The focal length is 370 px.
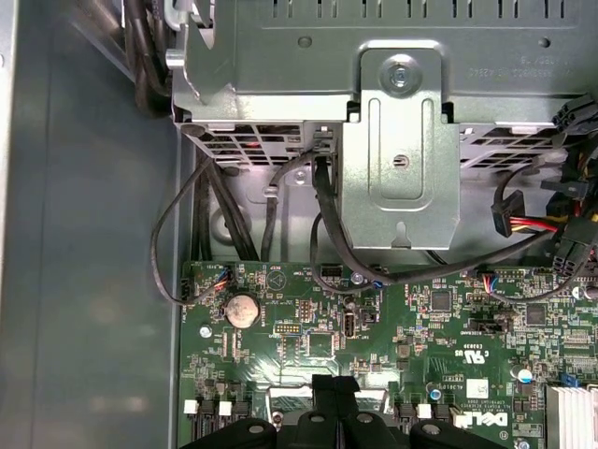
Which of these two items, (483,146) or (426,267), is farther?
(426,267)

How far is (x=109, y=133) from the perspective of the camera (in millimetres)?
155

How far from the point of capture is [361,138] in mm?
152

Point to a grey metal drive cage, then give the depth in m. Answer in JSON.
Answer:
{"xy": [401, 140], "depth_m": 0.152}

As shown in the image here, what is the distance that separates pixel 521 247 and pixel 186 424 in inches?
8.93

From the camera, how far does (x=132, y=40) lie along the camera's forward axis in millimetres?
141

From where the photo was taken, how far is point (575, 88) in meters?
0.15

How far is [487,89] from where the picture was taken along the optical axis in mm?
153

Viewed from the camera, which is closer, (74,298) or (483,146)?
(74,298)

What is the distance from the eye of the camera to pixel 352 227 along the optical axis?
15.1cm

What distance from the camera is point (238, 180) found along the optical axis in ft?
0.83

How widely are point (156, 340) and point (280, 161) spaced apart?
127mm

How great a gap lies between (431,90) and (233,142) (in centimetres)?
9.7

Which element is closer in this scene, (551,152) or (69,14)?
(69,14)

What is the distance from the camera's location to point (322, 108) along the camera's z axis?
0.512 ft

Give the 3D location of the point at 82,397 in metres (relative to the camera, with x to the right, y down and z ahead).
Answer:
(-0.082, 0.063, 0.139)

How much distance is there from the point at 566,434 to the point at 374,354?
0.12 m

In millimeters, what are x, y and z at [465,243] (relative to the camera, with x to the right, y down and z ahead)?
(111, 9, 243)
